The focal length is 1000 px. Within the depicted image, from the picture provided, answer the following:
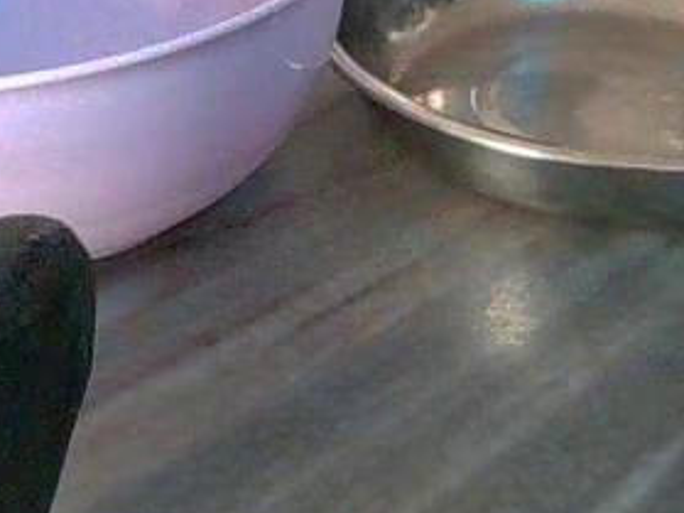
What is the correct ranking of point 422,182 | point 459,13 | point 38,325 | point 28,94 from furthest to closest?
point 459,13 → point 422,182 → point 28,94 → point 38,325

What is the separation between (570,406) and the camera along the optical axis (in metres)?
0.181

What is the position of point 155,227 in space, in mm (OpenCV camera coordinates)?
(-39, -6, 207)

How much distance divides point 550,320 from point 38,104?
10.5cm

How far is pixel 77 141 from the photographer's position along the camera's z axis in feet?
0.563

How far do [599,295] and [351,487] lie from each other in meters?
0.070

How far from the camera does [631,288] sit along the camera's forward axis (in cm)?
20.7

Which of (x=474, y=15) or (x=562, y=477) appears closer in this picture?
(x=562, y=477)

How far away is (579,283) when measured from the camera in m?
0.208

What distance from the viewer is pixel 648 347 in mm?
193

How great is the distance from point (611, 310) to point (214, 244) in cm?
8.6

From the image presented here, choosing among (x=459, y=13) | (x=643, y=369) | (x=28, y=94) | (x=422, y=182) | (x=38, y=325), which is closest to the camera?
(x=38, y=325)

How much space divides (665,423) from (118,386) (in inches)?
3.93

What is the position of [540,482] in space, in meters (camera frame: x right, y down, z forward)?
(0.033, 0.038, 0.167)

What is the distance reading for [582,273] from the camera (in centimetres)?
21.1

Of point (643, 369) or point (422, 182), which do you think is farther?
point (422, 182)

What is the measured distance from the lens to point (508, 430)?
0.176 metres

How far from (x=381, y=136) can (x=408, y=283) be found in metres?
0.059

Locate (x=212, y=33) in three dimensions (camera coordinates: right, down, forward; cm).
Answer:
(-2.2, -3.8, 16.5)

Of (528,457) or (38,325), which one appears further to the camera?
(528,457)

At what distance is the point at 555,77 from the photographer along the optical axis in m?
0.270

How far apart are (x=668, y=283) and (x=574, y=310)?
22 mm

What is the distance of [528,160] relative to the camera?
20.4cm
